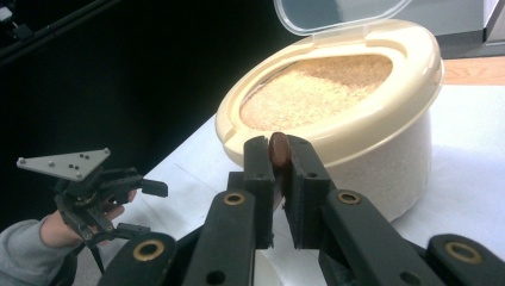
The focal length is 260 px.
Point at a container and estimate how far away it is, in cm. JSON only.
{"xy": [348, 86], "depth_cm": 25.6}
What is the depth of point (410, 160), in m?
0.202
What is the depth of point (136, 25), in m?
1.081
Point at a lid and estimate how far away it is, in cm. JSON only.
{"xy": [309, 16], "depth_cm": 28.4}
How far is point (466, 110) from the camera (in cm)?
31.3
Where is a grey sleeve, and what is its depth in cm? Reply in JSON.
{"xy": [30, 260], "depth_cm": 35.6}
